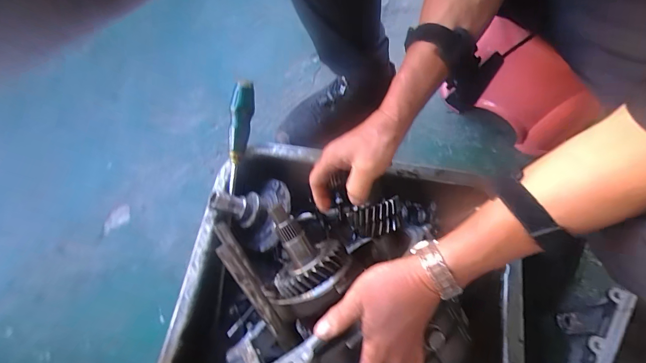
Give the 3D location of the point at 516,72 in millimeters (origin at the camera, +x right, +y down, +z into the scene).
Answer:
(295, -166, 539)

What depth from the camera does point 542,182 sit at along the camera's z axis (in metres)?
0.285

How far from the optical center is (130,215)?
618 millimetres

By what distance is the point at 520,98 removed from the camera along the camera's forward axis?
1.884 feet

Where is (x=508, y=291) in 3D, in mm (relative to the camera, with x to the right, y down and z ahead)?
(244, 145, 464)

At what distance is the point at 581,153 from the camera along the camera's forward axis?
273 millimetres

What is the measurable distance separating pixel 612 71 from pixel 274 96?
52.8 cm

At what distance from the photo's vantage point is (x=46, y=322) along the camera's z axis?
55.8cm

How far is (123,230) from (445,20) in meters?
0.587

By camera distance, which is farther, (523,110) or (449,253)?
(523,110)

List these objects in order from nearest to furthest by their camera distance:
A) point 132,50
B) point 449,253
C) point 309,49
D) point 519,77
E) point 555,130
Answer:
point 449,253 → point 519,77 → point 555,130 → point 309,49 → point 132,50

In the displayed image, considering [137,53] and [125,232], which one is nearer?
[125,232]

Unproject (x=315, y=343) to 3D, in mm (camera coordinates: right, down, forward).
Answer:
(-7, 160, 348)

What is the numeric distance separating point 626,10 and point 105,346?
0.754m

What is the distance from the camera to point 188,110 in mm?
707

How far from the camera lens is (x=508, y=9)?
386 mm

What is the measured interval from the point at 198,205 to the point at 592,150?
57.1cm

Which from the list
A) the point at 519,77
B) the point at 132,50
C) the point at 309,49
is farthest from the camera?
the point at 132,50

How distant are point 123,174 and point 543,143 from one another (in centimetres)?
75.9

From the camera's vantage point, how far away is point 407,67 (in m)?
0.387

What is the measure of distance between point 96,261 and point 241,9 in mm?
614

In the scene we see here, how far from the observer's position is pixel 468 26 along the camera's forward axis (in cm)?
37.1

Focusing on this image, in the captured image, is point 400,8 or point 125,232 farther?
point 400,8
